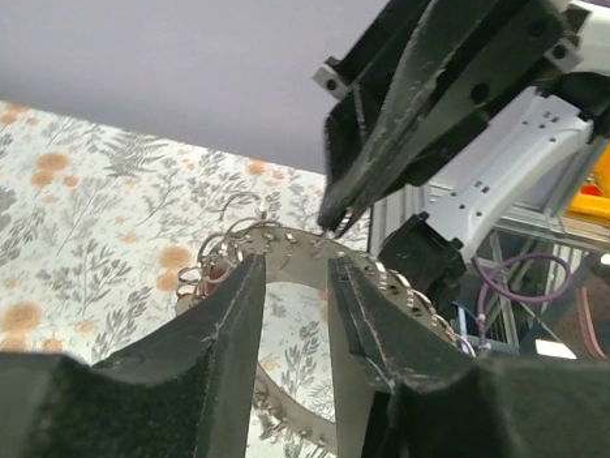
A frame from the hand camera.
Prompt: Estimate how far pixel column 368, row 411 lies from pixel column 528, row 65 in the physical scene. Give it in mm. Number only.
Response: 178

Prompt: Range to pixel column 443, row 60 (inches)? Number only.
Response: 7.7

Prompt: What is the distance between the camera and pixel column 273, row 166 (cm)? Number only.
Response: 82.3

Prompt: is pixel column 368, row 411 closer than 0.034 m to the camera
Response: No.

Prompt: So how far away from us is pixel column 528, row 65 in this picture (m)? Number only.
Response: 0.197

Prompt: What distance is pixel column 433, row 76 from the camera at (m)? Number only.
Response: 0.196

